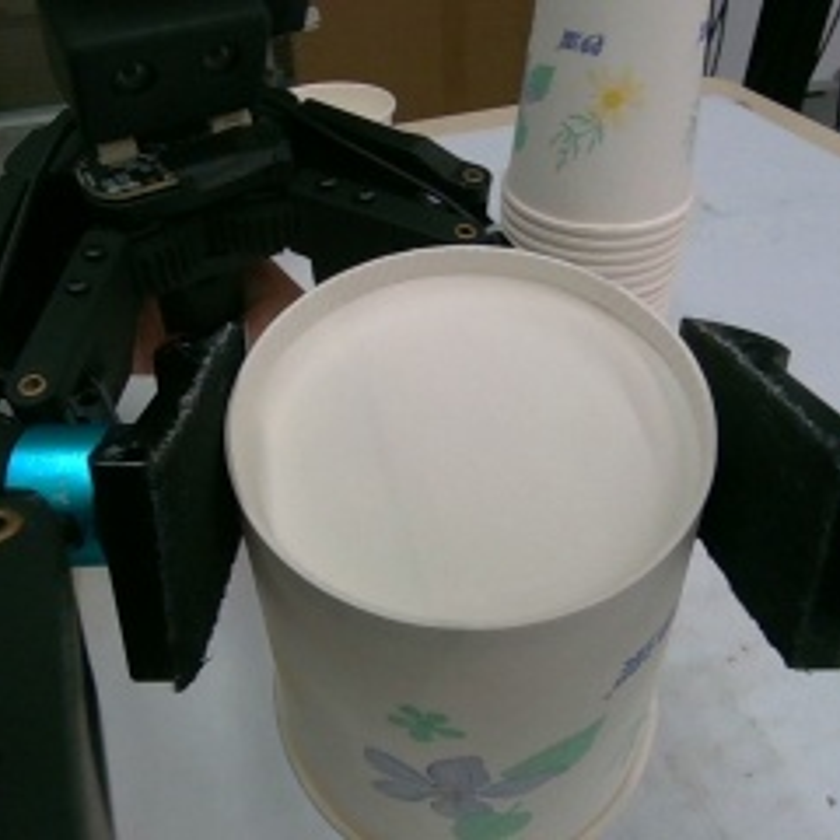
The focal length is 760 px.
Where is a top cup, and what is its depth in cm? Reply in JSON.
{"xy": [610, 85], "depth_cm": 23.8}
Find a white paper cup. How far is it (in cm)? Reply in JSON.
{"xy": [470, 428], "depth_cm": 8.7}
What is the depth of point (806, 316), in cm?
38.1
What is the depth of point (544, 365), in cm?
9.1
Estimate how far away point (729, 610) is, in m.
0.254
